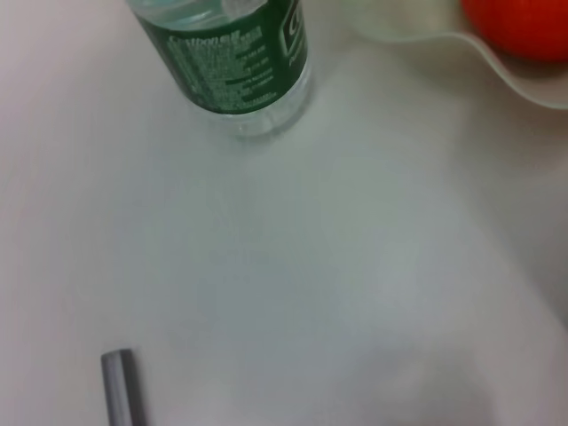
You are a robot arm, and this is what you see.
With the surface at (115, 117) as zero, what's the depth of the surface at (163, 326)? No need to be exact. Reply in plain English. I'd say -4 centimetres.
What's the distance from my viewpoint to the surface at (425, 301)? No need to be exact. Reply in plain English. The surface at (425, 301) sits about 21 centimetres away.
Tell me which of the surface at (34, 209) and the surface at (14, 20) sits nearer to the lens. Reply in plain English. I'd say the surface at (34, 209).
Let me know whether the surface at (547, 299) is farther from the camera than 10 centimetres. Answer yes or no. Yes
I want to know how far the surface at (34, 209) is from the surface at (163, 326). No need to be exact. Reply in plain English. About 9 centimetres apart.
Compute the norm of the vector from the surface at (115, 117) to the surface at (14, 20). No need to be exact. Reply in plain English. Estimated: 9 centimetres.
